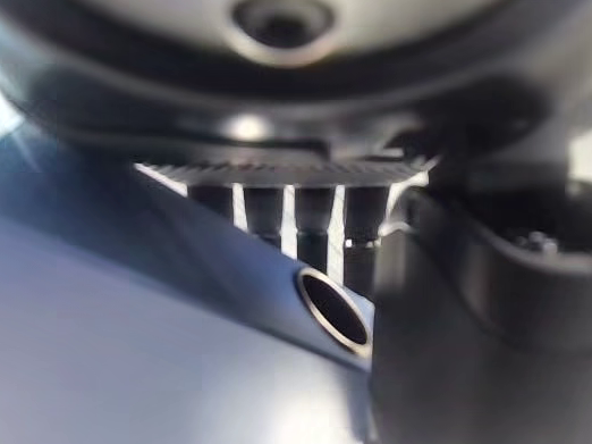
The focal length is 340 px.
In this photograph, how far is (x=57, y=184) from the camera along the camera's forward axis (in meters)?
0.068

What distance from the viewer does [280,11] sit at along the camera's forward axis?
0.040 m

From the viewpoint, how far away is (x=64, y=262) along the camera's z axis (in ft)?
0.205

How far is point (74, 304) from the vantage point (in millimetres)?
61

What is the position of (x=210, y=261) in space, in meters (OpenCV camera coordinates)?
(-0.021, 0.010, 0.080)

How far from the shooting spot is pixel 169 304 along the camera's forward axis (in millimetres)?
69

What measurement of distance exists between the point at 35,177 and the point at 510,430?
88 millimetres

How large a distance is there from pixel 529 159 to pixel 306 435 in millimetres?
70

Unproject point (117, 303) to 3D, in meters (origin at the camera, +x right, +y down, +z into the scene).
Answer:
(-0.035, 0.016, 0.065)

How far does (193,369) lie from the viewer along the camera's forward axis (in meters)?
0.068

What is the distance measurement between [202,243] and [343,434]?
5.7 centimetres

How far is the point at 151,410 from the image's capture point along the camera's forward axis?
63 millimetres

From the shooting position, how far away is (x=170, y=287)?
71 mm

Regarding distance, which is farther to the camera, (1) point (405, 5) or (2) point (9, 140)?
(2) point (9, 140)

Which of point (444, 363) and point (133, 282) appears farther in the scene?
point (133, 282)

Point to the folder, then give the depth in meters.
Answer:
(82,365), 0.059 meters

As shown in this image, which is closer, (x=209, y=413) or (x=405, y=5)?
(x=405, y=5)
